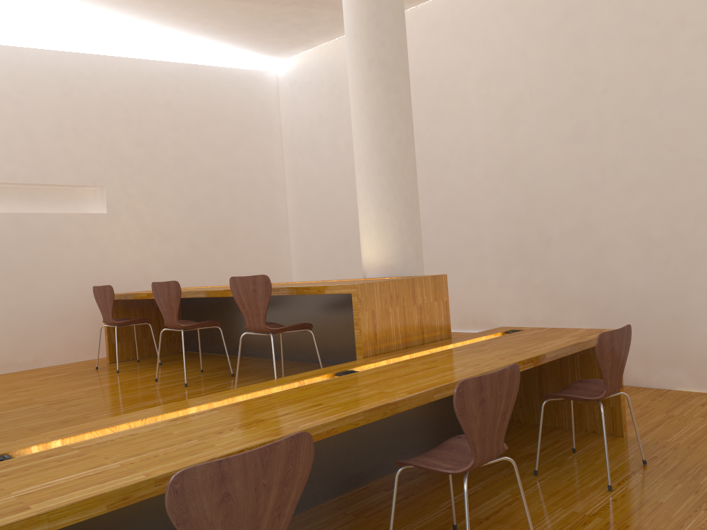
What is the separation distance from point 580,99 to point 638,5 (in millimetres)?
750

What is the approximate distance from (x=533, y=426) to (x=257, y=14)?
4522mm

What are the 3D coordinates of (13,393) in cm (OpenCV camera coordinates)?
(-234, 88, 422)

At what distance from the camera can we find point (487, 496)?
108 inches

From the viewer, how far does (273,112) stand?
7424 mm

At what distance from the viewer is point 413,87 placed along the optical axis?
19.7ft

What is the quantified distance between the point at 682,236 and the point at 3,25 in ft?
19.4

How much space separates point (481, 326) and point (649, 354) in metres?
1.47

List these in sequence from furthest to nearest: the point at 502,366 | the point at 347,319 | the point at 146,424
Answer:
the point at 347,319 → the point at 502,366 → the point at 146,424

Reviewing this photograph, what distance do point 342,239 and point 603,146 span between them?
3003mm

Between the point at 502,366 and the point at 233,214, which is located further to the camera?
the point at 233,214

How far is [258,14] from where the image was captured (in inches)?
234

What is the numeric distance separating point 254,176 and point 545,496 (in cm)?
532

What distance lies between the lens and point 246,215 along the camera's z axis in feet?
23.2

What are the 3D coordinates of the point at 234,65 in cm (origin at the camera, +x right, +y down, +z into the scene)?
(-140, -234, 720)

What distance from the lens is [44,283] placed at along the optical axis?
5.49m

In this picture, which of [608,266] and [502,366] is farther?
[608,266]

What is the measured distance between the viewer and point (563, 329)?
363 cm

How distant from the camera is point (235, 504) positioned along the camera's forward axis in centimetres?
132

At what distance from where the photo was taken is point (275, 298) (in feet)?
15.8

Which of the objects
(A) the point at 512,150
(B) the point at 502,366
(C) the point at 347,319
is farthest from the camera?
(A) the point at 512,150

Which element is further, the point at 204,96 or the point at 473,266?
the point at 204,96

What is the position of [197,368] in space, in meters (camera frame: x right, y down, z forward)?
(-1.21, 0.80, 4.73)
